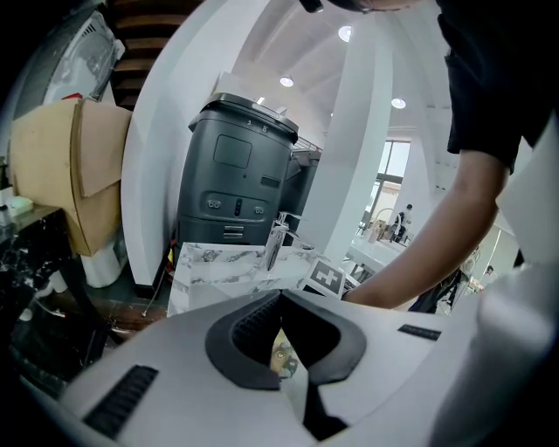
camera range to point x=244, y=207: 646 mm
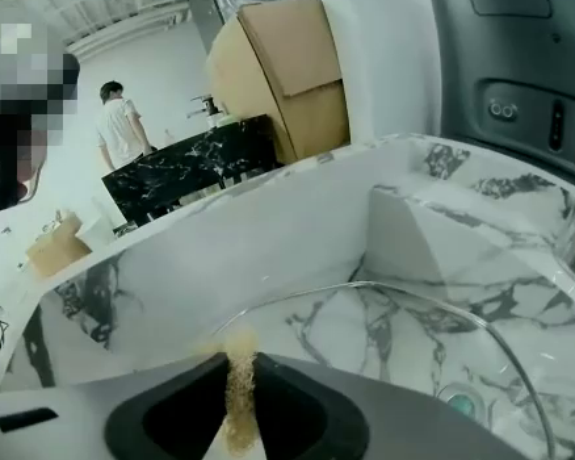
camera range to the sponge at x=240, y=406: 82 mm
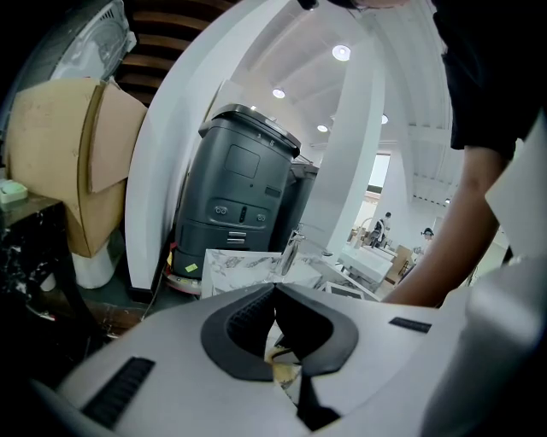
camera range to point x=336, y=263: 799 mm
